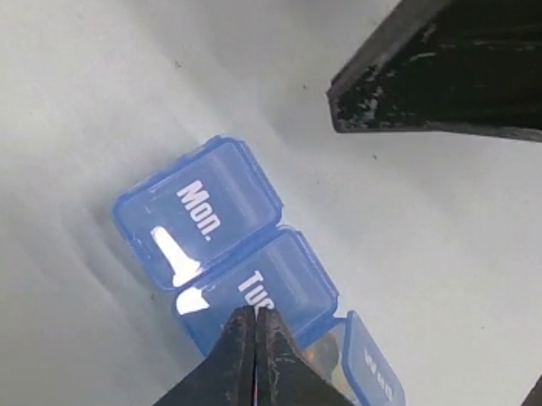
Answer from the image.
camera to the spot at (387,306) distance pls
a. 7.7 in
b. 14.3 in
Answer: a. 7.7 in
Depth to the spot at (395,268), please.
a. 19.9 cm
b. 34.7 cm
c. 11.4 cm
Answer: a. 19.9 cm
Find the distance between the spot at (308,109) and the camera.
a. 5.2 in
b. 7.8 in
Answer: b. 7.8 in
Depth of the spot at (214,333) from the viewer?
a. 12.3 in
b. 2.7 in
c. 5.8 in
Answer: c. 5.8 in
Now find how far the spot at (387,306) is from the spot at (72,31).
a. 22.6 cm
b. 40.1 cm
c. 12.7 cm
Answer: c. 12.7 cm
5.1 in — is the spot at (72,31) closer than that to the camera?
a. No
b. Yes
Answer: a. No
